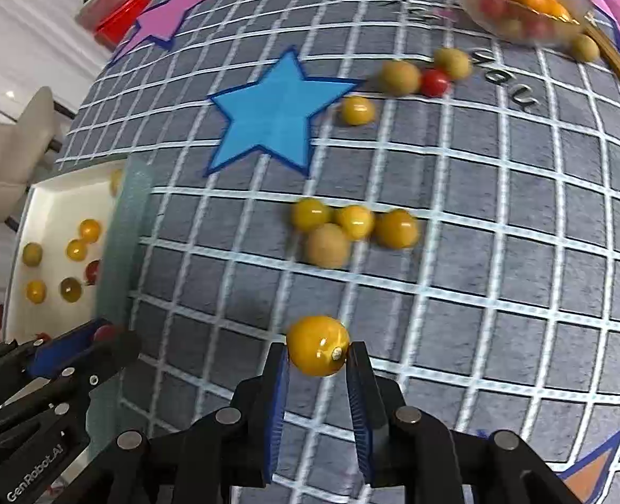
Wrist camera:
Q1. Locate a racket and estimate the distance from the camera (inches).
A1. Not found.

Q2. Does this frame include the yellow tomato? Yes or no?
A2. Yes.

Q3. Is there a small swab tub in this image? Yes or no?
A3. No.

